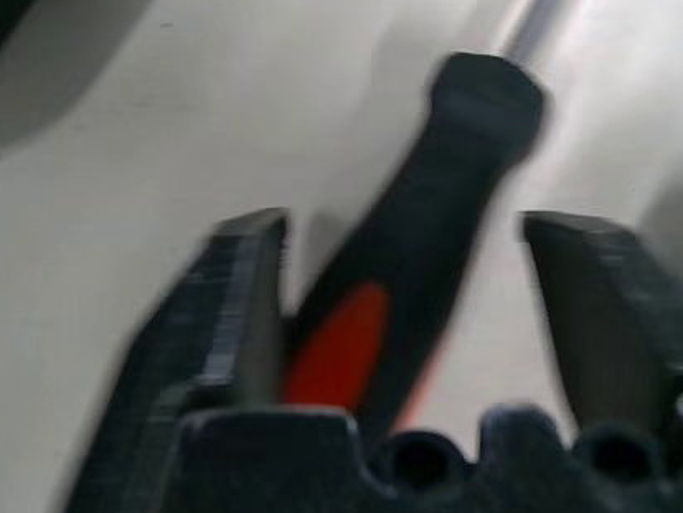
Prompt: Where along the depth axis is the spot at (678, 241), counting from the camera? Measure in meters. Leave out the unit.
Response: 0.126

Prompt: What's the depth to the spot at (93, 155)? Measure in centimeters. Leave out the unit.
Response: 12.5

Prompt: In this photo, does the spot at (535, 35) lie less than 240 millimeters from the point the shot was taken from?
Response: yep

